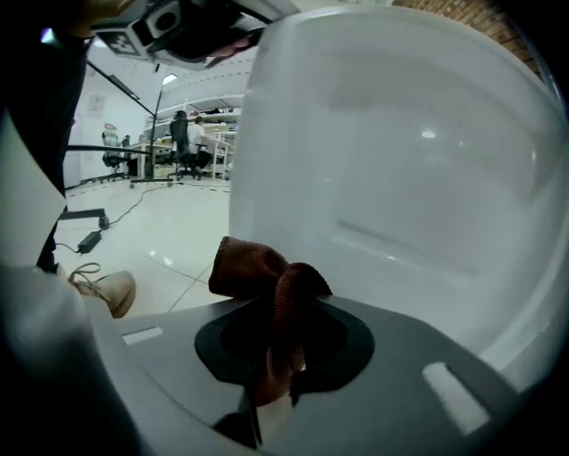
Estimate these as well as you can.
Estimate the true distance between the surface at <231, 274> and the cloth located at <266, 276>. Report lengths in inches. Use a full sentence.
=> The actual distance between the surface at <231, 274> and the cloth located at <266, 276> is close to 1.0 inches.
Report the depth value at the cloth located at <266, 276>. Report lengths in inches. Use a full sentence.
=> The distance between the lens and the cloth located at <266, 276> is 3.8 inches.
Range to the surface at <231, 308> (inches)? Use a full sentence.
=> The distance between the lens and the surface at <231, 308> is 2.6 inches.
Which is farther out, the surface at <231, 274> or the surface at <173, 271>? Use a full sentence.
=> When the surface at <231, 274> and the surface at <173, 271> are compared by camera distance, the farther is the surface at <173, 271>.
